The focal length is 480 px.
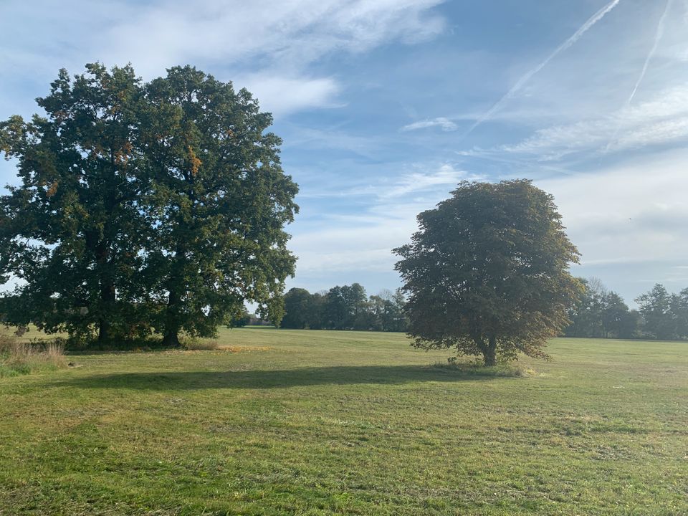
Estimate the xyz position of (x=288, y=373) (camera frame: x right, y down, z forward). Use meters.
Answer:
(-2.32, 4.80, 20.02)

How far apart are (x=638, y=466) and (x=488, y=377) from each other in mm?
14087

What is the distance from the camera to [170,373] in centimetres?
1875

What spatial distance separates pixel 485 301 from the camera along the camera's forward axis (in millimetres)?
21641

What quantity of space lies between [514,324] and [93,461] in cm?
1930

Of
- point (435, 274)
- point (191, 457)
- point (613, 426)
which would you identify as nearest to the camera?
point (191, 457)

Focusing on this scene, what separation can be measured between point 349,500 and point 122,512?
2575 millimetres

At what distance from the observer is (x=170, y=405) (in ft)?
38.7

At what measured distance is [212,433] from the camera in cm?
904

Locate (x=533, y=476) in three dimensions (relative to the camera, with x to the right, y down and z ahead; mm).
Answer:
(2707, 3117, 6848)

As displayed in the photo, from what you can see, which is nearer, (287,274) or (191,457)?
(191,457)

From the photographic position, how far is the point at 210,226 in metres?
31.2

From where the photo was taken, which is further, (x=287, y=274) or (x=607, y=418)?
(x=287, y=274)

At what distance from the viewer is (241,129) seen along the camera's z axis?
34938 millimetres

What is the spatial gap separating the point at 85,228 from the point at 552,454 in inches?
1144

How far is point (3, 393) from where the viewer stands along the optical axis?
1238cm

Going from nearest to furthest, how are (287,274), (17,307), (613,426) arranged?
(613,426) → (17,307) → (287,274)

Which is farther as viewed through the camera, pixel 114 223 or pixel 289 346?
pixel 289 346

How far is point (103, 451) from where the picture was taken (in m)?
7.62

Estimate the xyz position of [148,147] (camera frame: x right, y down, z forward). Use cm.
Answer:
(-1291, -732, 3170)

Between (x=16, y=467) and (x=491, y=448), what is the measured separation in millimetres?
7356

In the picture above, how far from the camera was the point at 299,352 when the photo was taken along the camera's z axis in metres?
34.8

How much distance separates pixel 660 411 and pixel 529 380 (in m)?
7.63
